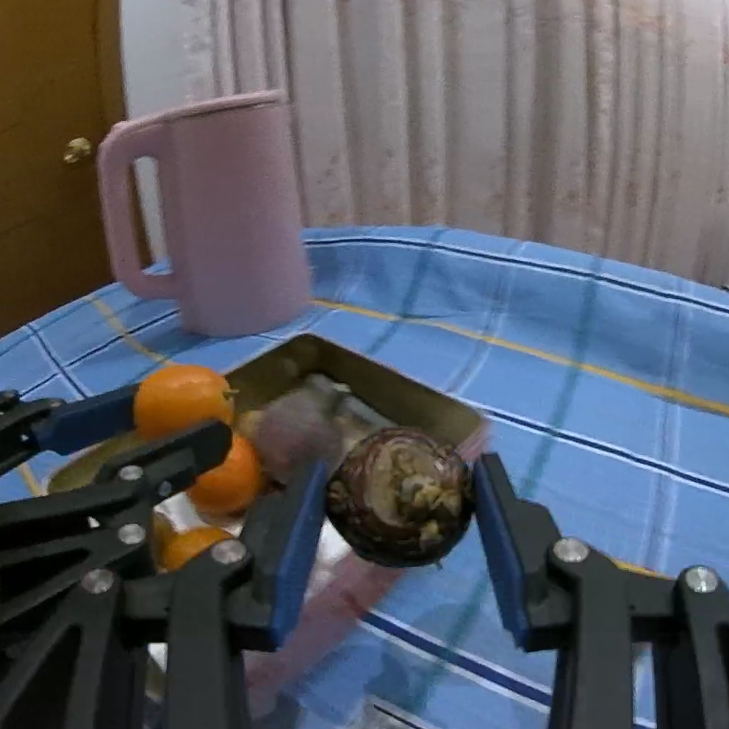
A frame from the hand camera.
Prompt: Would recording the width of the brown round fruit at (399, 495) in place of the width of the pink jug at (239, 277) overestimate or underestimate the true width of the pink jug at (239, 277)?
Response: underestimate

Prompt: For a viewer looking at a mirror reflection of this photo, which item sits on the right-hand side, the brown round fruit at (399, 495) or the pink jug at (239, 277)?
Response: the pink jug

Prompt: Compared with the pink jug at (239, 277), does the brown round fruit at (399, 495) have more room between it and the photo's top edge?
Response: yes

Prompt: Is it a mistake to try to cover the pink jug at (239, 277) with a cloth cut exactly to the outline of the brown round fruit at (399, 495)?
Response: yes

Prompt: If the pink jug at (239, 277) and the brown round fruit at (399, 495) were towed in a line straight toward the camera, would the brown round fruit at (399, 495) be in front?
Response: yes

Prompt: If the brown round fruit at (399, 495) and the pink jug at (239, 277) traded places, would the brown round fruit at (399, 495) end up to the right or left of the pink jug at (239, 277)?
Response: left

